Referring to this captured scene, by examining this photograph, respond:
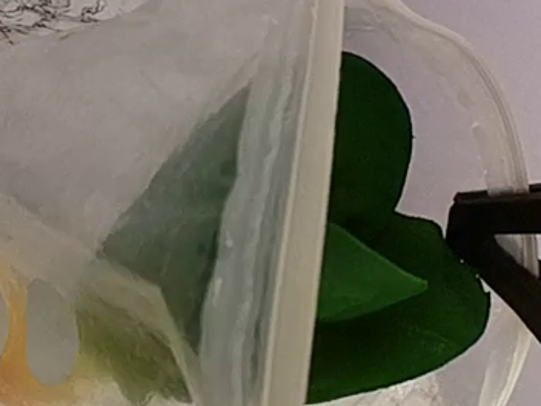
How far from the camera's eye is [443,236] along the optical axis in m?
0.156

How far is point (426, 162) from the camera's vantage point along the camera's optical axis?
1.894ft

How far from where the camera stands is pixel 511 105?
1.639 ft

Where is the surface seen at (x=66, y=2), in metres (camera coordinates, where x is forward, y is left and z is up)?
(0.362, 0.159, 0.155)

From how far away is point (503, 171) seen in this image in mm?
148

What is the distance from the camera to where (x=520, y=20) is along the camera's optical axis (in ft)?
1.567

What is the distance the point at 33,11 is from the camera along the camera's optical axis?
34.0 cm

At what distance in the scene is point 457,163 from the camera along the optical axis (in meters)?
0.552

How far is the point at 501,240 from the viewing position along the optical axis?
0.481 ft

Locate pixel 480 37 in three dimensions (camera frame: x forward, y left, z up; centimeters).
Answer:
(51.1, -22.7, 17.8)

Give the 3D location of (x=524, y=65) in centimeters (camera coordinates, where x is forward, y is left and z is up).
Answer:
(48.2, -26.4, 14.2)

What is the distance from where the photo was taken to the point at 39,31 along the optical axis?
340mm
